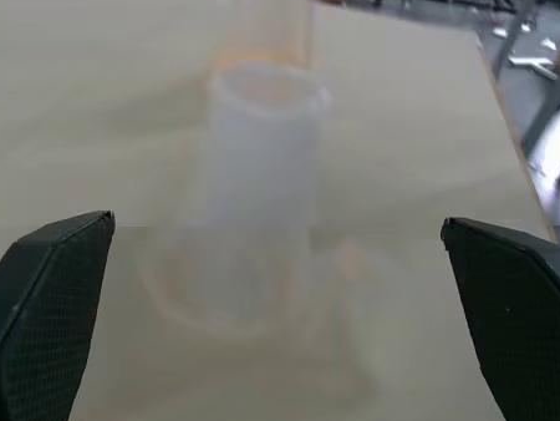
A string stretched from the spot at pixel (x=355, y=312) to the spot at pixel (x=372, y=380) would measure 40 millimeters.
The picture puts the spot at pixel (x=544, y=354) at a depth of 71 millimeters.
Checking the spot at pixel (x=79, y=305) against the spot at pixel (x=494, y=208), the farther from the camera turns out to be the spot at pixel (x=494, y=208).
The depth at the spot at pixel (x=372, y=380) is 224 millimeters.
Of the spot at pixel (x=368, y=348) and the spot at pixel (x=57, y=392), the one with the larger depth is the spot at pixel (x=368, y=348).
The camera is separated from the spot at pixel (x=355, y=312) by 255 millimeters.
